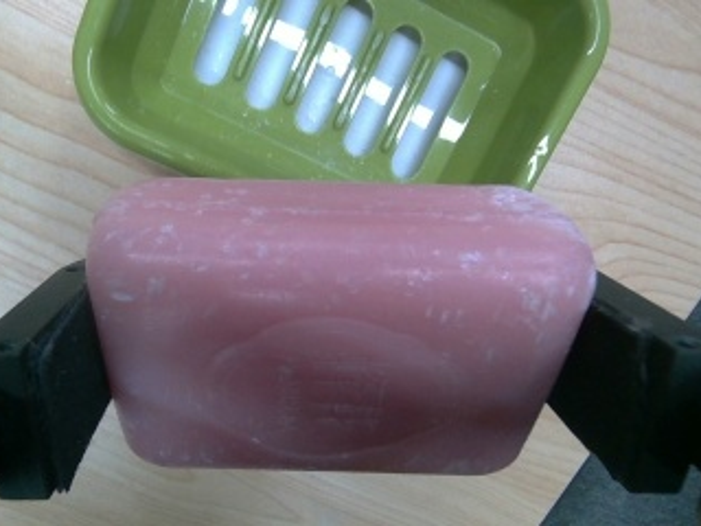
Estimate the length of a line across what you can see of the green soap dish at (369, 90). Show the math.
Actual size ~ 13.2 cm
Opposite edges: (79, 94), (583, 94)
Size in pixels = 583 - 79 = 504 px
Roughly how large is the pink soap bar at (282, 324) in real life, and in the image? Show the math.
Actual size ~ 7.1 cm
Opposite edges: (98, 320), (575, 332)
Size in pixels = sqrt((575 - 98)**2 + (332 - 320)**2) = 477 px
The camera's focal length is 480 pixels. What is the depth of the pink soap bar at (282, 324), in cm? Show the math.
Distance from the camera = focal length * actual size / size in pixels = 480 * 7.1 / 477 = 7.1 cm
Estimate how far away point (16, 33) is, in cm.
14.7
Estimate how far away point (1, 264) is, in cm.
16.7
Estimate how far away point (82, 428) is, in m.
0.07
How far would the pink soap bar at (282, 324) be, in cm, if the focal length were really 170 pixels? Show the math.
Distance from the camera = focal length * actual size / size in pixels = 170 * 7.1 / 477 = 2.5 cm
